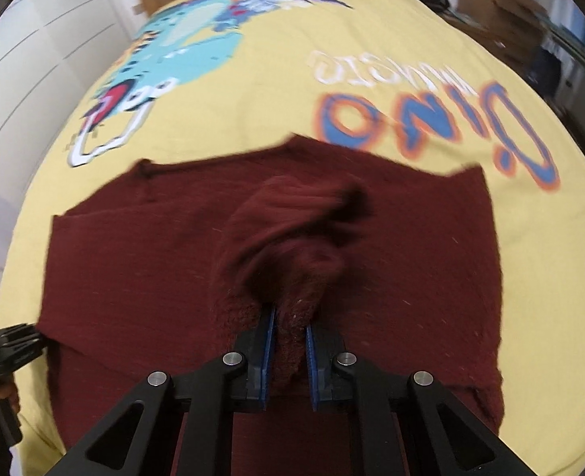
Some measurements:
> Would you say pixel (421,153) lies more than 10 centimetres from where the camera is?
yep
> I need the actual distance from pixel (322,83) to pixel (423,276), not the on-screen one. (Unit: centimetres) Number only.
27.5
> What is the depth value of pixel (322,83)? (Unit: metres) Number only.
0.287
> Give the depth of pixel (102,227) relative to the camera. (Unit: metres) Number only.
0.226
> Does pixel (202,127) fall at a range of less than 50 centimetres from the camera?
yep
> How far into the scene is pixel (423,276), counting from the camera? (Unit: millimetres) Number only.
155
